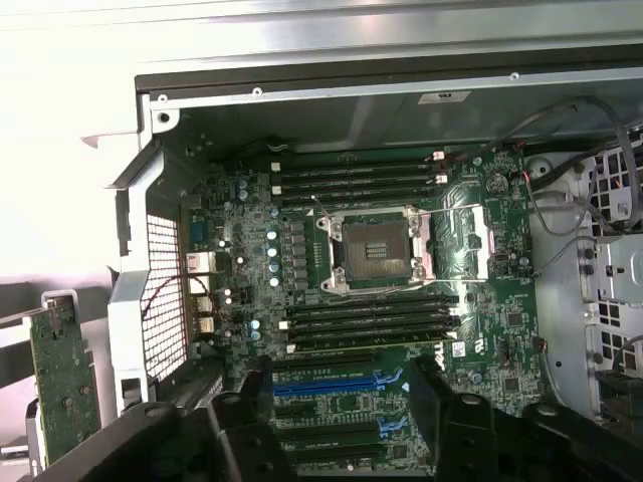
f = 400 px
Looking through the camera, the bare CPU socket at [377, 246] is about 13.9 inches away.
The distance from the camera to the surface at [523, 376] comes out to 14.0 inches.
The camera is separated from the gpu at [63, 386] by 12.1 inches.
The gpu at [63, 386] and the bare CPU socket at [377, 246] are 11.0 inches apart.
The surface at [155, 82] sits 8.1 inches from the camera.
Relative to the camera, the surface at [111, 128] sits at a depth of 8.1 inches.
